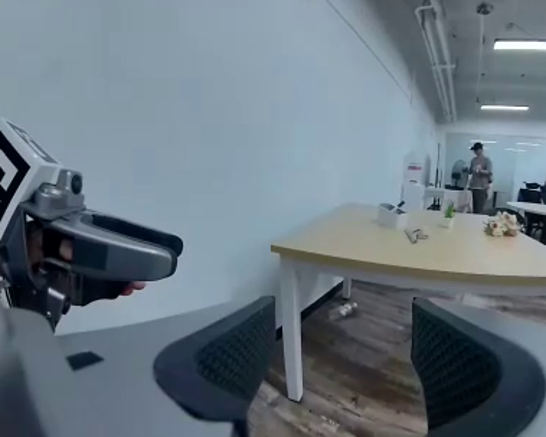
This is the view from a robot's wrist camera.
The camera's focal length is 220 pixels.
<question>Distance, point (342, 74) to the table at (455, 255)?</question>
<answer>1.42 m</answer>
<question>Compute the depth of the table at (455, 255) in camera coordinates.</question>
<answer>0.51 m</answer>
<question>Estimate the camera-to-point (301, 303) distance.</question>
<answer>1.41 m</answer>
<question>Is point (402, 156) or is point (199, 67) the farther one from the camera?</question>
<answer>point (402, 156)</answer>
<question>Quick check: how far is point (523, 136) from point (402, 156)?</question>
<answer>3.99 m</answer>
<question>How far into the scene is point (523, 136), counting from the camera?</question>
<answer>2.65 m</answer>
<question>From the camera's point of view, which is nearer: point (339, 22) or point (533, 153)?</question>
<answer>point (339, 22)</answer>
